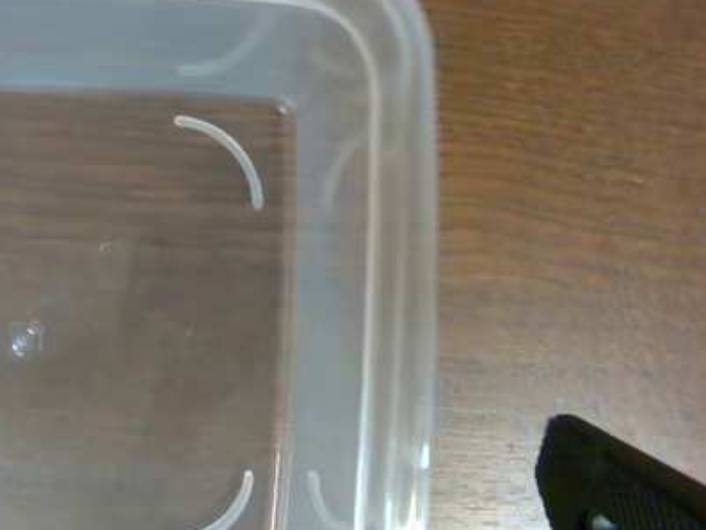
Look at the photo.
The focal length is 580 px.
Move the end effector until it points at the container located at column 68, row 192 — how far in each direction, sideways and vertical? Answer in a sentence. Move 6.5 cm to the left and 0.5 cm up to align with the container located at column 68, row 192.
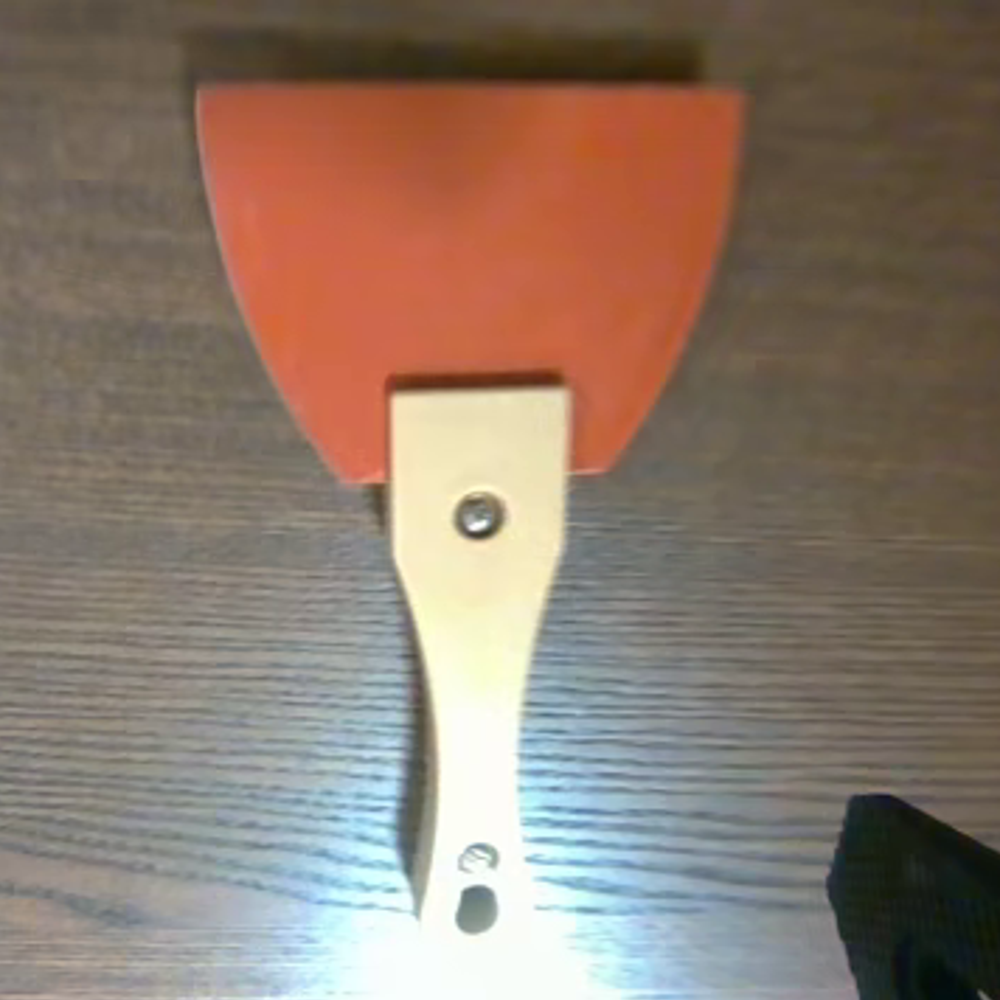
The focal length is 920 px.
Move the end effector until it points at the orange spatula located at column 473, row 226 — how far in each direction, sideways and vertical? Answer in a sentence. Move 1.5 cm to the right and 4.7 cm up to align with the orange spatula located at column 473, row 226.
